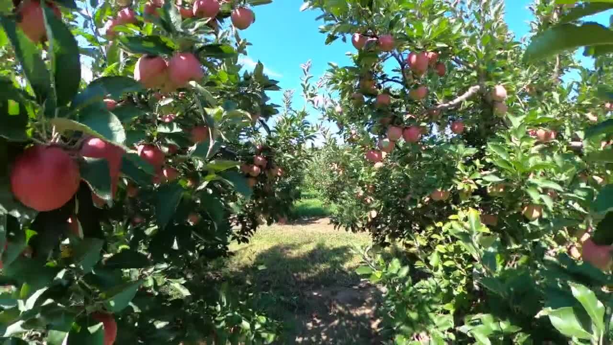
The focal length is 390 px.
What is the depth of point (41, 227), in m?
0.513
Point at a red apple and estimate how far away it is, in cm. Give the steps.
Position in the image: (44, 177)
Endpoints: (10, 179), (80, 176)
Size in the image = √((80 - 10)² + (179 - 176)²) = 70 px
Actual size ≈ 8.0 cm
Distance from the camera = focal length × actual size / size in the image = 390 × 8.0 / 70 = 44.6 cm
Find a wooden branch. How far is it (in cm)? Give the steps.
Position in the image: (455, 100)
Endpoints: (421, 114), (481, 88)
Size in the image = √((481 - 421)² + (114 - 88)²) = 65 px
Actual size ≈ 23.1 cm
Distance from the camera = focal length × actual size / size in the image = 390 × 23.1 / 65 = 138.6 cm
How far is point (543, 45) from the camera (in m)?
0.428
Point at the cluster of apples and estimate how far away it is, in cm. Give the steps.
Position in the image: (168, 71)
Endpoints: (134, 74), (201, 69)
Size in the image = √((201 - 134)² + (74 - 69)²) = 67 px
Actual size ≈ 12.3 cm
Distance from the camera = focal length × actual size / size in the image = 390 × 12.3 / 67 = 71.6 cm
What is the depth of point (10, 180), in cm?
45.6
